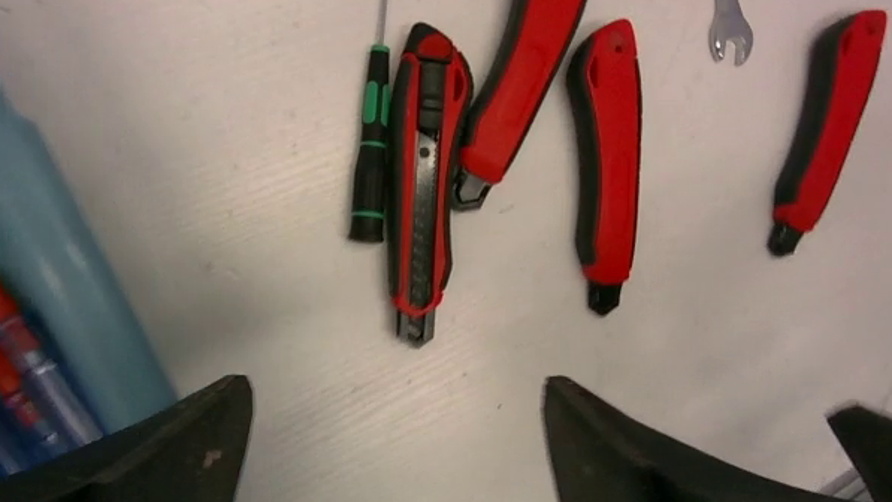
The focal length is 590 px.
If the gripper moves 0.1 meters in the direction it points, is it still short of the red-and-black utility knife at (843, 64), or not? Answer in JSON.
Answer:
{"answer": true}
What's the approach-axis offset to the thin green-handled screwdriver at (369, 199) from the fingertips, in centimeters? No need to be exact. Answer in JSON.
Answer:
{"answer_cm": 14}
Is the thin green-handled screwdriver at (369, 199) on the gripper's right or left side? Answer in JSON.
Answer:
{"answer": "left"}
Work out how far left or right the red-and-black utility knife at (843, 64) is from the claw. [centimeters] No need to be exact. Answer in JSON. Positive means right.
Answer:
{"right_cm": 27}
